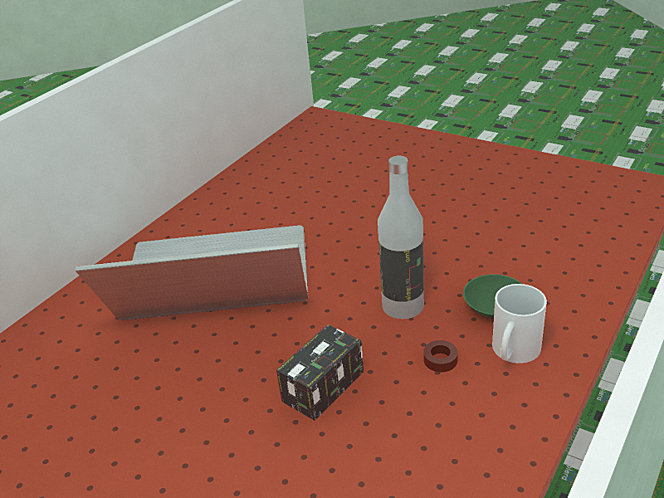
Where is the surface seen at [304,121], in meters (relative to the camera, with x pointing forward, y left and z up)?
(1.991, 0.075, 0.345)

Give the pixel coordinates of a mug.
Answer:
(519, 329)

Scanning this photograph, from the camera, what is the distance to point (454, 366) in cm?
120.4

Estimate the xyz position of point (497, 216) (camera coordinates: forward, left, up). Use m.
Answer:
(1.550, -0.349, 0.069)

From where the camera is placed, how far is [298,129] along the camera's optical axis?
1.954 m

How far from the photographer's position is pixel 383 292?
51.47 inches

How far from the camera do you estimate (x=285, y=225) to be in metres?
1.587

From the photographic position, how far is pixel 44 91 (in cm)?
430.7

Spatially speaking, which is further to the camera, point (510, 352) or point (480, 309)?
point (480, 309)

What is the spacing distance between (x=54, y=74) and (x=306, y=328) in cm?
381.4

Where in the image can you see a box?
(320, 371)

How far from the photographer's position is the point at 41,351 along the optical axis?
132.0 centimetres

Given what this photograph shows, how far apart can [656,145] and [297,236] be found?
90.64 inches

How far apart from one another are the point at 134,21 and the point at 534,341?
12.909ft

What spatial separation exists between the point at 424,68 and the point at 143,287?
10.445 feet

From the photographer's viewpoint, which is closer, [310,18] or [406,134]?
[406,134]

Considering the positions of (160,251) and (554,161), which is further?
(554,161)

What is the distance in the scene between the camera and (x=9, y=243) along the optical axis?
1.338m

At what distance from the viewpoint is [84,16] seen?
439.3 cm
